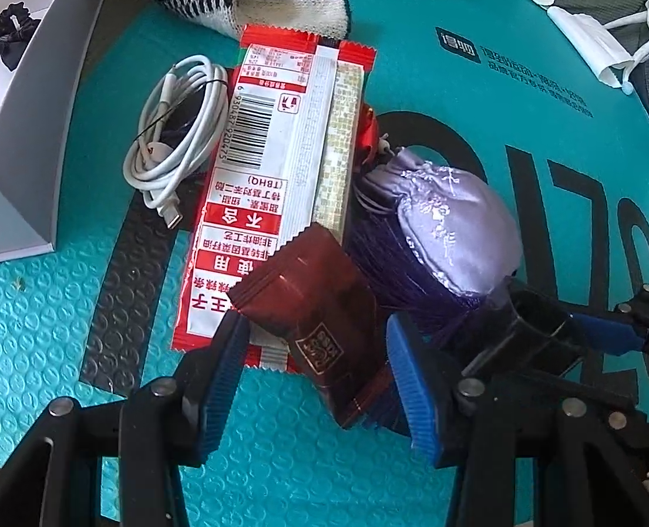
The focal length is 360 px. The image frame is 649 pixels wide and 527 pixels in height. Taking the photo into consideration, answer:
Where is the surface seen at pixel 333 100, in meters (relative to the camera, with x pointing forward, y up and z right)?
(0.133, 0.065, 0.004)

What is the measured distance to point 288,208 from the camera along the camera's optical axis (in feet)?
0.422

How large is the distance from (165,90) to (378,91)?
125 mm

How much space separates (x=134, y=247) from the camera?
0.437ft

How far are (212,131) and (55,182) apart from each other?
84mm

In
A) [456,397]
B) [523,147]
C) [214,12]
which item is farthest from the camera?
[523,147]

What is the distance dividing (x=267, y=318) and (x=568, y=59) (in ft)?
1.552

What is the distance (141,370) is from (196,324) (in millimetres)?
30

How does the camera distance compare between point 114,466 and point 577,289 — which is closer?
point 114,466

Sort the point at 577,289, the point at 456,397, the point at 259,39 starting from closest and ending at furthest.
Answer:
the point at 456,397 → the point at 259,39 → the point at 577,289

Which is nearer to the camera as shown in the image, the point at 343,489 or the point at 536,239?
the point at 343,489

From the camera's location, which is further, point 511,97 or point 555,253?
point 511,97

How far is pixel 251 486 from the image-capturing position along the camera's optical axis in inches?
4.46

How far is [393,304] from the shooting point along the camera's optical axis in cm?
15.1

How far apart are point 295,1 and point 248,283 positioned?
0.640 feet

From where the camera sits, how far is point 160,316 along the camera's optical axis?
0.417 ft

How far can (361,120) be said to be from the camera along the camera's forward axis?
5.44 inches

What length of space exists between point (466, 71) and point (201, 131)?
22.0 centimetres

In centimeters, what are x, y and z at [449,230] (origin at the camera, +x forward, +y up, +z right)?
(13.5, 1.2, 4.8)

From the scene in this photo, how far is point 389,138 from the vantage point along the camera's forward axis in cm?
18.8

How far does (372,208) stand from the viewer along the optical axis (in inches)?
6.30

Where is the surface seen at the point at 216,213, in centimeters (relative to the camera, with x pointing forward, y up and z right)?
(12.4, 1.7, -3.8)

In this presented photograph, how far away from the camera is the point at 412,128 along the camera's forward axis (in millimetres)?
195
